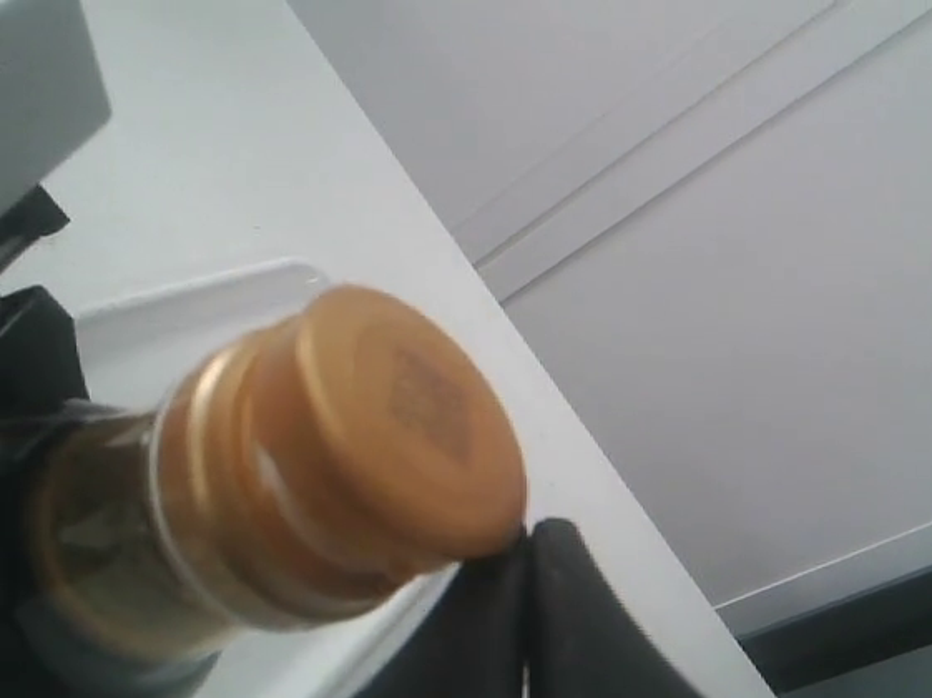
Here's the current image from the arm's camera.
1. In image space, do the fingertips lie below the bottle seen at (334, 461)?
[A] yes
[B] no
[A] yes
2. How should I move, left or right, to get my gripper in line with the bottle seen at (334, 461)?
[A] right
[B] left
[B] left
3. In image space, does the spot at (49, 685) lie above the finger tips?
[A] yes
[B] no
[B] no
